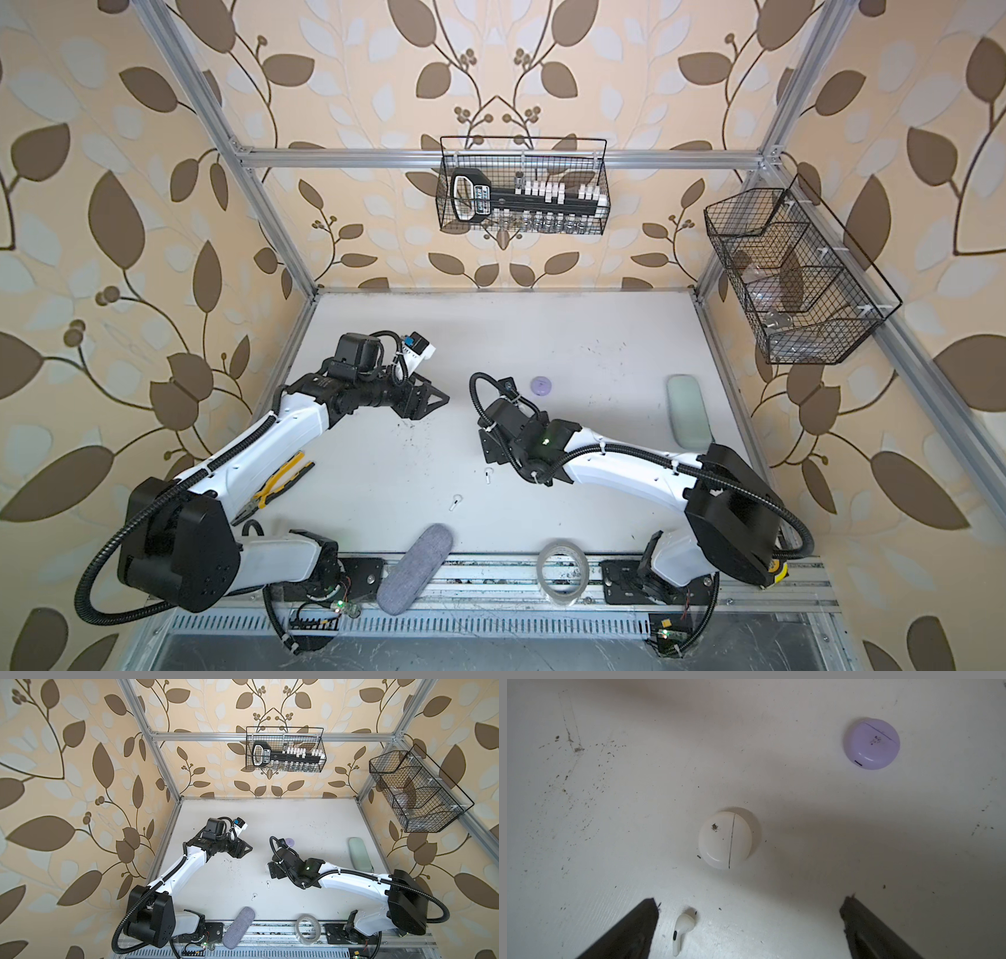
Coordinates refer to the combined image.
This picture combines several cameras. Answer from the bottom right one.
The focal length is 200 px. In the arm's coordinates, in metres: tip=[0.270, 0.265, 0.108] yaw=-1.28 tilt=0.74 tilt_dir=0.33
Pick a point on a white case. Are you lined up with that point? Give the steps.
White case: pixel (724, 840)
Spot straight below the gripper: (750, 883)
Offset right in the image ≈ -0.023 m
Offset up in the image ≈ 0.036 m
Image right, in the arm's axes = (cos(yaw), sin(yaw)) = (cos(-1.28), sin(-1.28)) = (0.287, -0.958)
Image up, in the arm's axes = (-sin(yaw), cos(yaw)) = (0.958, 0.287)
Move = offset right × image right + offset up × image up = -0.023 × (0.287, -0.958) + 0.036 × (0.958, 0.287) = (0.028, 0.032) m
New position = tip + move = (0.270, 0.265) + (0.028, 0.032) = (0.298, 0.297) m
Distance to move = √(0.028² + 0.032²) = 0.043 m
Lined up (within 0.02 m)? 0.043 ≥ 0.02, so no
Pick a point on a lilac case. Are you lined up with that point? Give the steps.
Lilac case: pixel (872, 743)
Spot straight below the gripper: (750, 883)
Offset right in the image ≈ 0.119 m
Offset up in the image ≈ 0.121 m
Image right, in the arm's axes = (cos(yaw), sin(yaw)) = (cos(-1.28), sin(-1.28)) = (0.287, -0.958)
Image up, in the arm's axes = (-sin(yaw), cos(yaw)) = (0.958, 0.287)
Move = offset right × image right + offset up × image up = 0.119 × (0.287, -0.958) + 0.121 × (0.958, 0.287) = (0.150, -0.079) m
New position = tip + move = (0.270, 0.265) + (0.150, -0.079) = (0.420, 0.186) m
Distance to move = √(0.150² + (-0.079)²) = 0.170 m
Lined up (within 0.02 m)? 0.170 ≥ 0.02, so no
